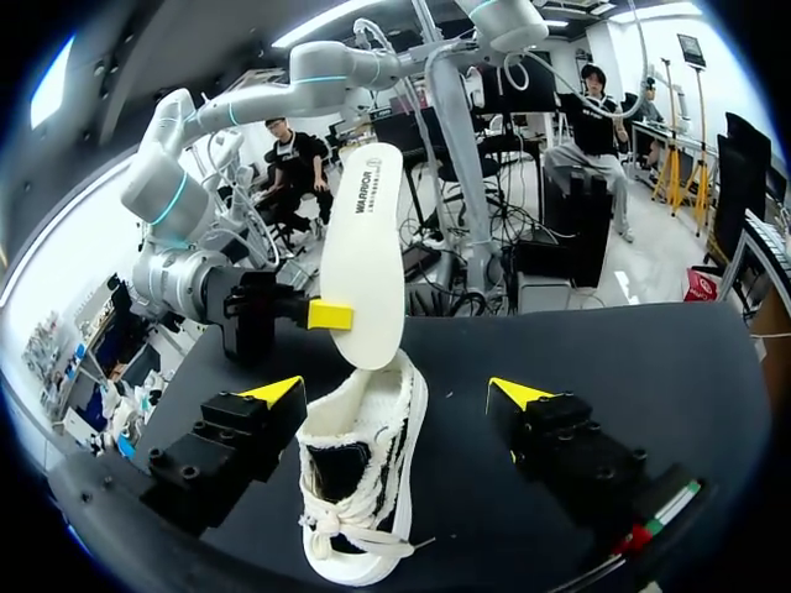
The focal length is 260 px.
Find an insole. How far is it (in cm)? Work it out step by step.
Location: (365, 247)
Opposite edges: (321, 256), (401, 256)
Apparent size = 401 − 321 = 80 px
True size ≈ 7.9 cm
Distance = focal length × true size ÷ apparent size = 260 × 7.9 ÷ 80 = 25.7 cm
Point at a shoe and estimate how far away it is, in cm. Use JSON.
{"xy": [360, 483], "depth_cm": 14.5}
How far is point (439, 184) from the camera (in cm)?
104.8
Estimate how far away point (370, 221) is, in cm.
24.5
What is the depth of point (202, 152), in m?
1.305
